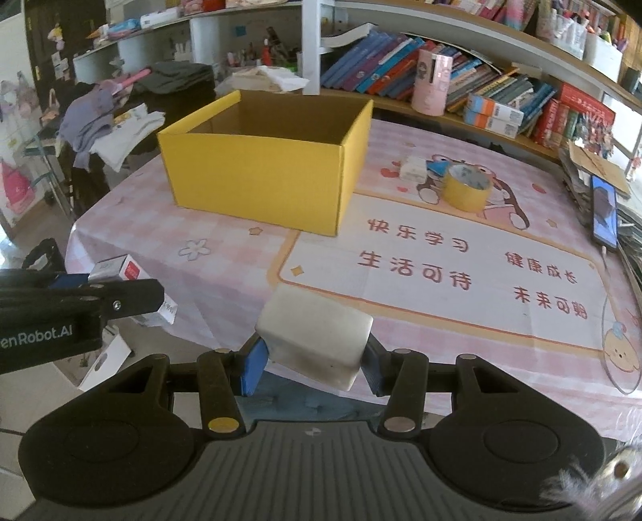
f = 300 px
Operator: How far from the white block seen at 316,332 is the point at 309,213 (millimetres)?
Robot: 239 mm
Operator: How far away from the viewer does the white block seen at 316,332 sit (millimetres)?
Robot: 123 mm
Operator: hey which is further back, the point at 80,325 or the yellow cardboard box seen at 257,176
Robot: The yellow cardboard box seen at 257,176
Operator: please estimate depth for the point at 309,213
[millimetres]
Robot: 344 mm
Operator: How much farther than the point at 443,56 is the point at 126,73 from the camera (millimetres)?
Robot: 324 mm
Operator: In terms of distance to the camera, which is greater: the point at 335,83 or the point at 277,239?
Robot: The point at 335,83
Operator: Checking: how far is the point at 150,249 from my camera right now (millimetres)?
Robot: 342 mm
